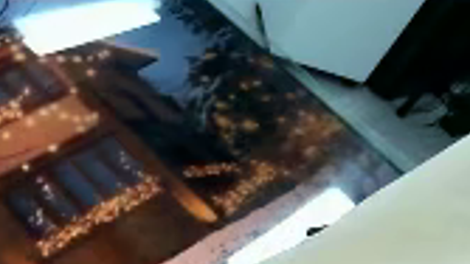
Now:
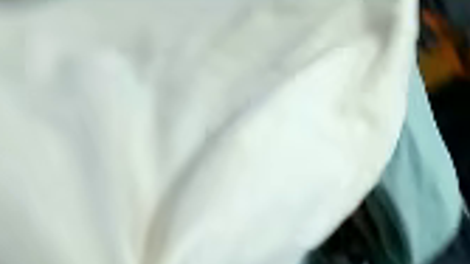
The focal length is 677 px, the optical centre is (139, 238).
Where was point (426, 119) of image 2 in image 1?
out of view
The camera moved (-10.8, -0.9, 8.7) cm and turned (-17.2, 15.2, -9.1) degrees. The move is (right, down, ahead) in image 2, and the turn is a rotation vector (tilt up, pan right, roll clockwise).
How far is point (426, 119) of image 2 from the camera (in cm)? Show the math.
Match in image 1: out of view, so can't triangulate
Depth by eye ≈ 85.2 cm
